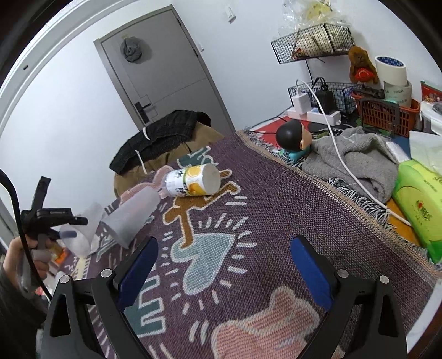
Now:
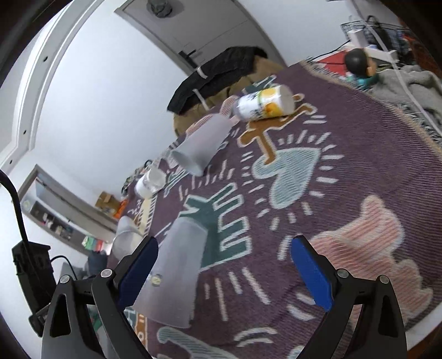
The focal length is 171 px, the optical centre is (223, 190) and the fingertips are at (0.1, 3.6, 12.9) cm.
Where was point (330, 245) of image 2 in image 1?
[234, 333]
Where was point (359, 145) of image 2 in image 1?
[277, 231]
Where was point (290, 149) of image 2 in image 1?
[206, 234]
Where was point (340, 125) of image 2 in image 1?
[261, 207]
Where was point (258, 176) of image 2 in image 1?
[175, 259]
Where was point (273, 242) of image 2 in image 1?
[185, 326]
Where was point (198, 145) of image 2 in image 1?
[126, 218]
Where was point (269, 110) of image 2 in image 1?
[192, 190]
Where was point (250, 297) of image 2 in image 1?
out of view
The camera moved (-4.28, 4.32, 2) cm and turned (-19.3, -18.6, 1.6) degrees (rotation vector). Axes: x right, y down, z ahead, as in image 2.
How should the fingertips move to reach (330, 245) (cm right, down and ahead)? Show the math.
Match in image 1: (234, 333)
Lens distortion: too large to triangulate
Depth by eye ≈ 14.2 cm
Right of the camera ≈ 10.8 cm
Down from the camera ≈ 5.6 cm
From the fingertips = (right, down, depth) - fingertips = (10.8, 5.6, 14.2) - (0.1, 3.6, 12.9) = (10.7, 2.0, 1.3) cm
Between the fingers? no
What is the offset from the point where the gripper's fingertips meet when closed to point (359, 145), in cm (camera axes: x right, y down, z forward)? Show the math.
Match in image 1: (277, 231)
Lens distortion: too large to triangulate
Depth by eye ≈ 17.0 cm
Right of the camera ≈ 18.3 cm
Down from the camera ≈ -6.0 cm
From the fingertips = (right, down, depth) - fingertips = (18.3, -6.0, 17.0) - (0.1, 3.6, 12.9) = (18.2, -9.6, 4.1) cm
Between the fingers? no
